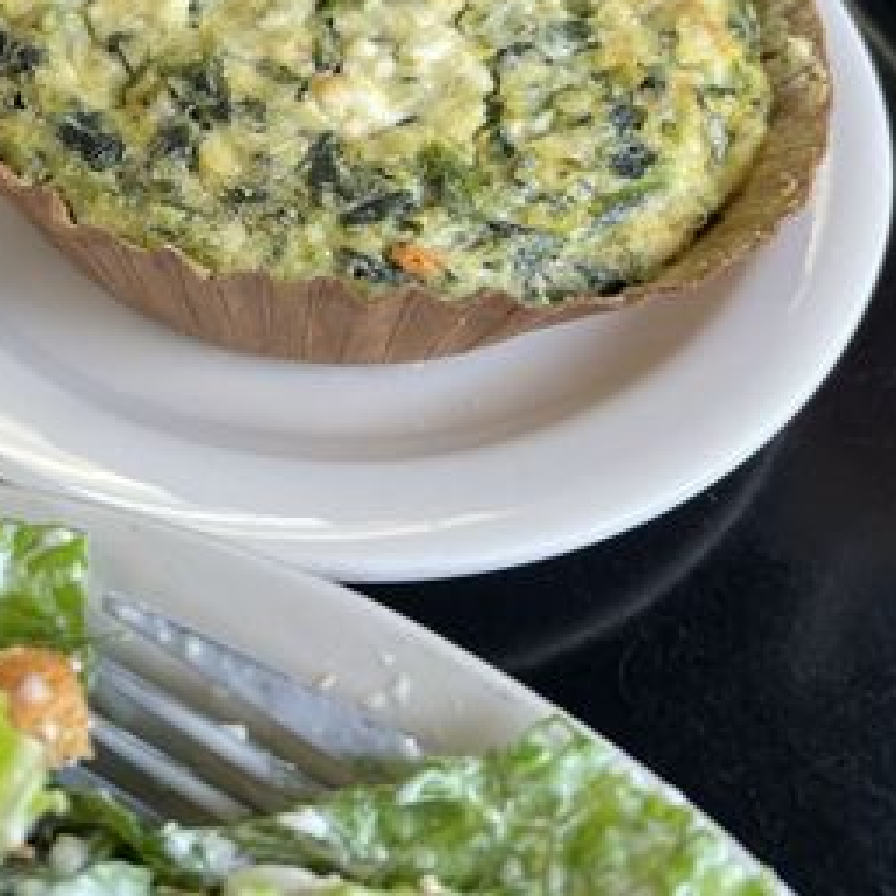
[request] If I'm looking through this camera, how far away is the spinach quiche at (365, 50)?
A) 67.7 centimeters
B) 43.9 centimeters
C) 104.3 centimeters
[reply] B
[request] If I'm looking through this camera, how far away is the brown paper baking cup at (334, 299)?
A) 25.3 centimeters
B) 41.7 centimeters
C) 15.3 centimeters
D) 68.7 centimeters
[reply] B
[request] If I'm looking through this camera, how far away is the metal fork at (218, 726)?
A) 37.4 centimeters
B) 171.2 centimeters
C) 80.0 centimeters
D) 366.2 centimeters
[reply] A
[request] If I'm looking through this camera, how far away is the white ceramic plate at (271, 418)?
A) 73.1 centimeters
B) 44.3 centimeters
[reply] B
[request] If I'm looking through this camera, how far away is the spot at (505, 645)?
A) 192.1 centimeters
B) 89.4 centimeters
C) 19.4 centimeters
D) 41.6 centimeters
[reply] D
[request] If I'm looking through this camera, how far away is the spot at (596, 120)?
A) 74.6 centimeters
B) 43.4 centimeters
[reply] B
